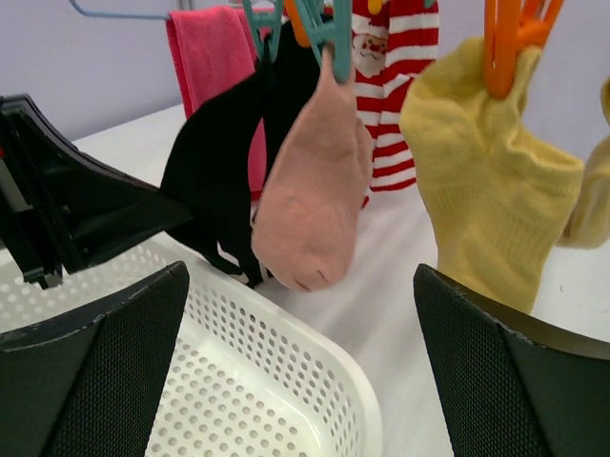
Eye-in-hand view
**Question:** Would pulling the yellow sock near (498, 189) to the right bring it closer to the centre of the photo?
**Answer:** no

**Question:** If I poke the black sock near (206, 168) on its right side, will it slide toward the centre of the photo?
**Answer:** no

**Question:** Would the pale pink sock near (306, 224) have to move leftward in the image to sit directly above or below the mustard sock near (587, 228)?
**Answer:** no

**Question:** Would the claim 'the black sock near (206, 168) sits to the left of the teal clip near (335, 30) from the camera's view' be a mistake?
**Answer:** no

**Question:** To look directly at the mustard sock near (587, 228), should a person facing the camera head-on turn left or right?
**Answer:** left

